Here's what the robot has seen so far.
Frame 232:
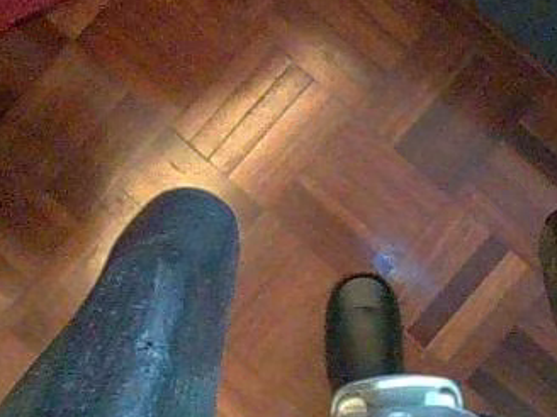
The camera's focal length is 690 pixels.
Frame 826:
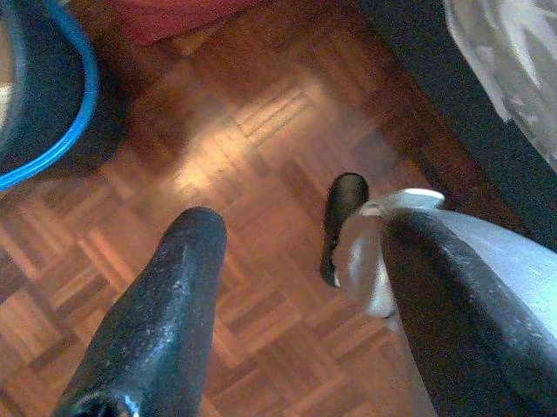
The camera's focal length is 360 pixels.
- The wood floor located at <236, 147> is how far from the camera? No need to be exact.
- About 62 centimetres.
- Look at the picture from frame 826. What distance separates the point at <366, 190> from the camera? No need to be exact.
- About 61 centimetres.
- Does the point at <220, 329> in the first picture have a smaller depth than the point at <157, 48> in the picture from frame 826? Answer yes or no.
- Yes.
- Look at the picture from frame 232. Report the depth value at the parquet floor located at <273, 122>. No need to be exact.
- About 67 centimetres.
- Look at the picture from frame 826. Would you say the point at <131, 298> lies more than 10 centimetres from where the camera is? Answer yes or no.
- No.
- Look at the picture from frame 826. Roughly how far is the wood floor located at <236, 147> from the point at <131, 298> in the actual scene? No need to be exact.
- About 58 centimetres.
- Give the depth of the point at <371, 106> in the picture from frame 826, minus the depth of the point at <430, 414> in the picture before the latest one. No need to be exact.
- 31 centimetres.
